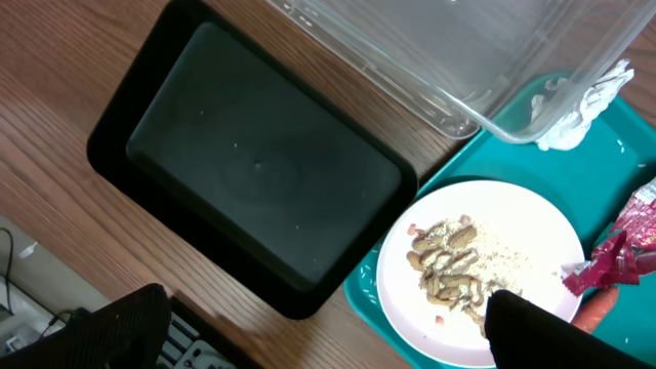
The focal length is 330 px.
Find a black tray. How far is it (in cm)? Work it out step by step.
Position in the image: (233, 152)
Opposite edges: (129, 71), (364, 254)
Apparent size = sqrt((364 - 129)^2 + (254 - 71)^2) = 298 px
Physical size ≈ 27.3 cm
Depth = focal length * physical size / apparent size = 330 * 27.3 / 298 = 30.2 cm
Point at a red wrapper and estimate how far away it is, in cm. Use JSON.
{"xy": [622, 260], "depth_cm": 29.1}
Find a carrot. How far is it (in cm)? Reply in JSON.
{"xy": [598, 306], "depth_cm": 30.6}
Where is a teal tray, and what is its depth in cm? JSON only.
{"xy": [586, 178], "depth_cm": 30.3}
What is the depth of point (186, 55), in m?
0.323
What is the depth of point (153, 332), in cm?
8.7
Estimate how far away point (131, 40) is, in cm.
32.8
